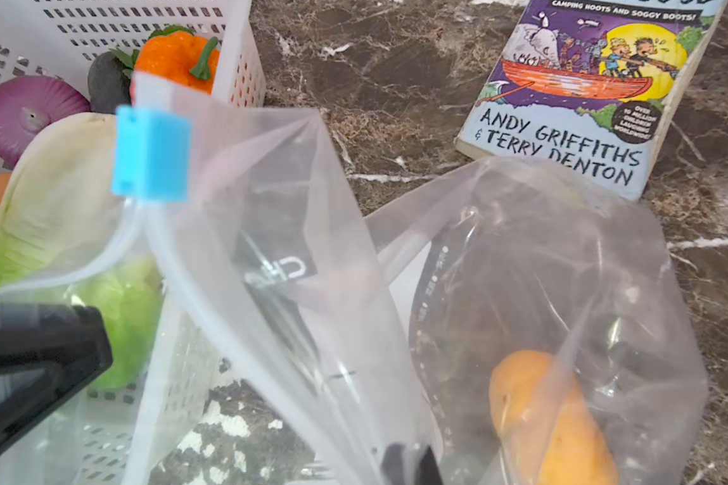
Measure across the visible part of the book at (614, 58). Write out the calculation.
True size ≈ 12.7 cm
Endpoints: (521, 16), (684, 89)
Apparent size = sqrt((684 - 521)^2 + (89 - 16)^2) = 179 px
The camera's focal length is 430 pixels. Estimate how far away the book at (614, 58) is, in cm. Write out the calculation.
Depth = focal length * true size / apparent size = 430 * 12.7 / 179 = 30.5 cm
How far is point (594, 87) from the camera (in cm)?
30.5
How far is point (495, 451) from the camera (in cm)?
27.0
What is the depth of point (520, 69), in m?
0.323
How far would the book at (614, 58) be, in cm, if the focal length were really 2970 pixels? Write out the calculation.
Depth = focal length * true size / apparent size = 2970 * 12.7 / 179 = 210.7 cm
